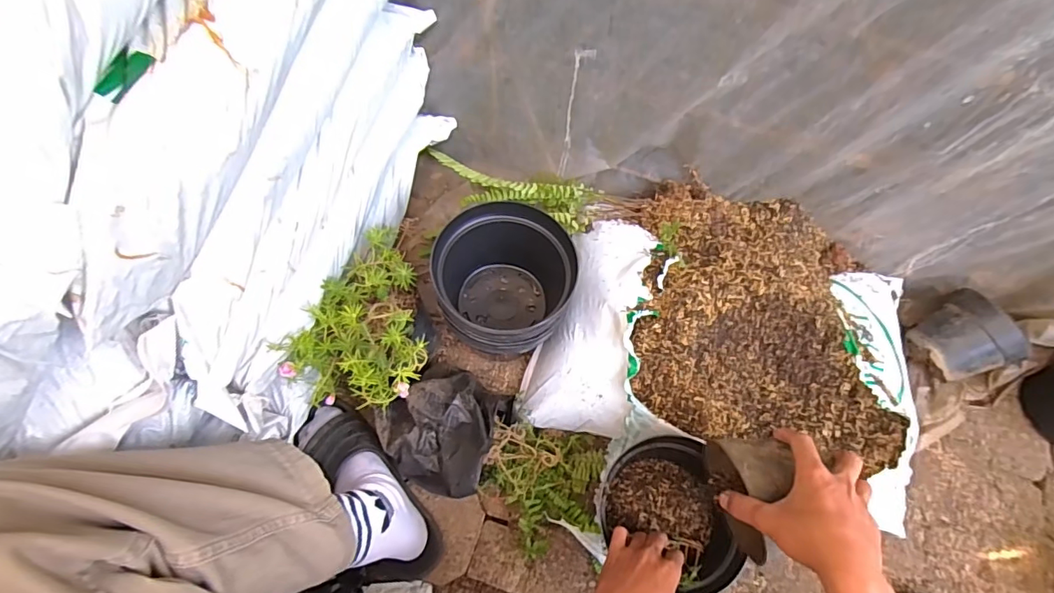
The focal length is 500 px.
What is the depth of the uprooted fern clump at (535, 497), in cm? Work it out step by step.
Edges: (530, 425), (530, 561)
Real span ≈ 17.7 cm
Span in the image = 561 - 425 = 136 px
Depth = focal length × real span / span in the image = 500 × 17.7 / 136 = 65.1 cm
